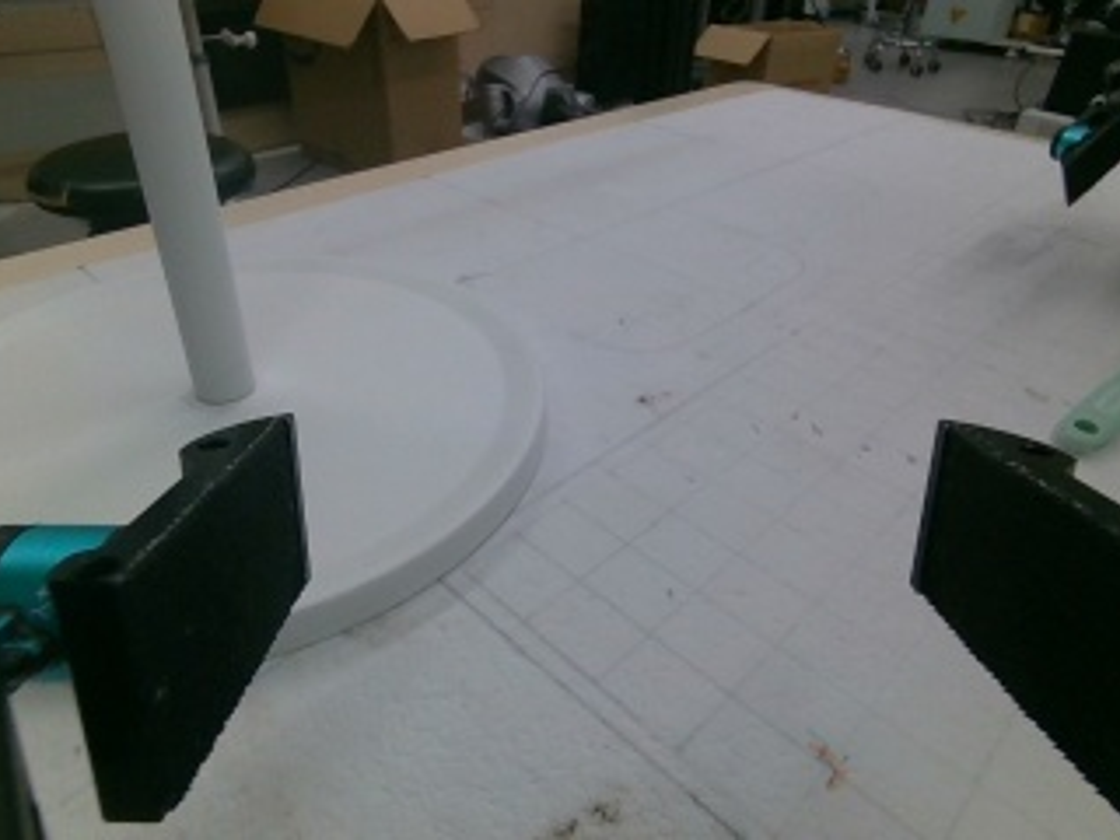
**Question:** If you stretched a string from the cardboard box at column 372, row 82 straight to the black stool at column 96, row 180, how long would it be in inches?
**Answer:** ~52 inches

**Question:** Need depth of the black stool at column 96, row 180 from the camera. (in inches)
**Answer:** ~41 inches

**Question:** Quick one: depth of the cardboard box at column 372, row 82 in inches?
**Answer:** ~86 inches

